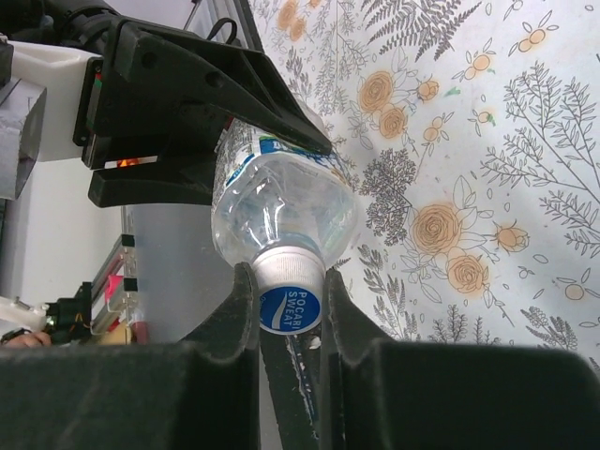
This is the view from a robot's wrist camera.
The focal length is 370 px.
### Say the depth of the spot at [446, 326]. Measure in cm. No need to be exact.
27 centimetres.

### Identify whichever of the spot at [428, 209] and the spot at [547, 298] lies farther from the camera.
The spot at [428, 209].

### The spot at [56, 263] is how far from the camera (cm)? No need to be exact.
210 centimetres.

